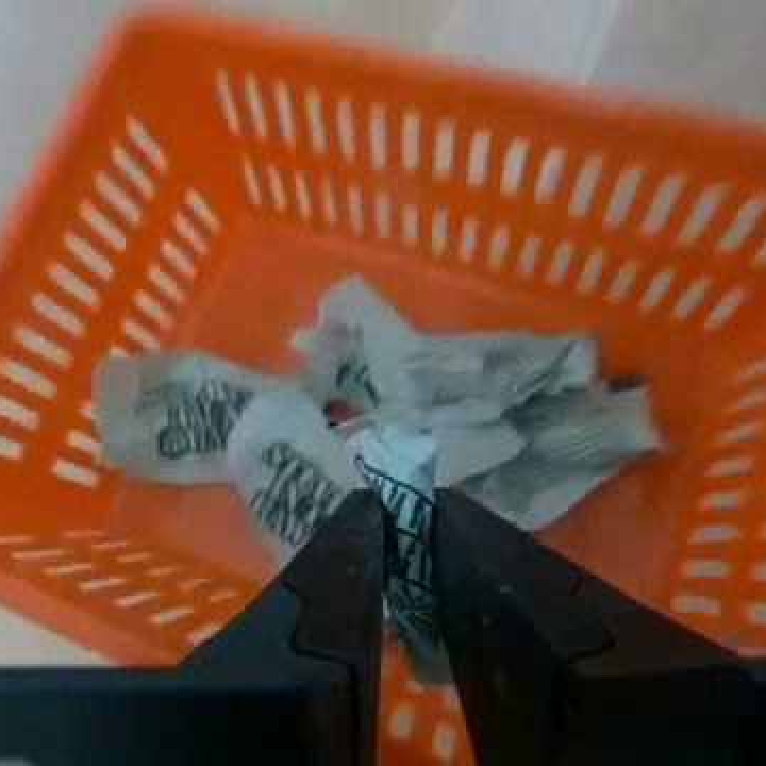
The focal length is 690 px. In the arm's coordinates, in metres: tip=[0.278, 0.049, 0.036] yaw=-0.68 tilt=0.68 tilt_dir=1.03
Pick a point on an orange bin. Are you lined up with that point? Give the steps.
Orange bin: pixel (275, 160)
Going straight down, the gripper lands at: (399, 510)
Error right in the picture ~ -0.026 m
Error up in the picture ~ 0.081 m
Picture right, in the arm's axes = (cos(yaw), sin(yaw)) = (cos(-0.68), sin(-0.68)) = (0.778, -0.629)
Picture up, in the arm's axes = (-sin(yaw), cos(yaw)) = (0.629, 0.778)
Move = error right * picture right + error up * picture up = -0.026 * (0.778, -0.629) + 0.081 * (0.629, 0.778) = (0.031, 0.079) m
Target = tip + move = (0.278, 0.049) + (0.031, 0.079) = (0.309, 0.128) m
Distance to move = sqrt(0.031**2 + 0.079**2) = 0.085 m
Lined up (within 0.02 m)? 0.085 >= 0.02, so no
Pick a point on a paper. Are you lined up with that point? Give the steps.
Paper: pixel (171, 394)
Going straight down, the gripper lands at: (399, 510)
Error right in the picture ~ -0.053 m
Error up in the picture ~ 0.033 m
Picture right, in the arm's axes = (cos(yaw), sin(yaw)) = (cos(-0.68), sin(-0.68)) = (0.778, -0.629)
Picture up, in the arm's axes = (-sin(yaw), cos(yaw)) = (0.629, 0.778)
Move = error right * picture right + error up * picture up = -0.053 * (0.778, -0.629) + 0.033 * (0.629, 0.778) = (-0.020, 0.059) m
Target = tip + move = (0.278, 0.049) + (-0.020, 0.059) = (0.258, 0.108) m
Distance to move = sqrt((-0.020)**2 + 0.059**2) = 0.062 m
Lined up (within 0.02 m)? 0.062 >= 0.02, so no
